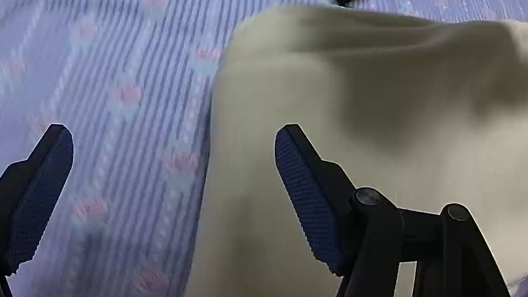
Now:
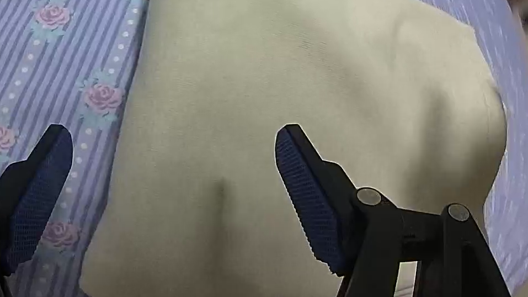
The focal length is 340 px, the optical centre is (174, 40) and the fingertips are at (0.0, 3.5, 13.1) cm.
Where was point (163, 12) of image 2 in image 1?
[223, 86]
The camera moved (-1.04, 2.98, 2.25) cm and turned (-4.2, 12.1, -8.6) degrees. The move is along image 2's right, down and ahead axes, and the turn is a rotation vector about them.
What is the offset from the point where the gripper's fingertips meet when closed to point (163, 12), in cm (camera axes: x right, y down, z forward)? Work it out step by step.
In image 1: (223, 86)
Lens distortion: small
Without the rotation = (223, 86) rotated by (4.2, -12.1, 8.6) degrees = (146, 62)
Shift in y = 62 - 12 = 50 px
Pixels from centre = 62 - 40 = 22 px
Depth = (focal length · move down - pixels from centre · move ahead) / shift = (340 · 2.98 - 22 · 2.25) / 50 = (1013.2 - 49.5) / 50 = 963.7 / 50 = 19.3 cm
Right of the camera = (x - centre x) · depth / focal length = (163 - 174) · 19.3 / 340 = -0.6 cm
Down from the camera = (y - centre y) · depth / focal length = (12 - 40) · 19.3 / 340 = -1.6 cm
From the fingertips = (right, down, depth) - fingertips = (-0.6, -1.6, 19.3) - (0.0, 3.5, 13.1) = (-0.6, -5.1, 6.2) cm
Between the fingers? no
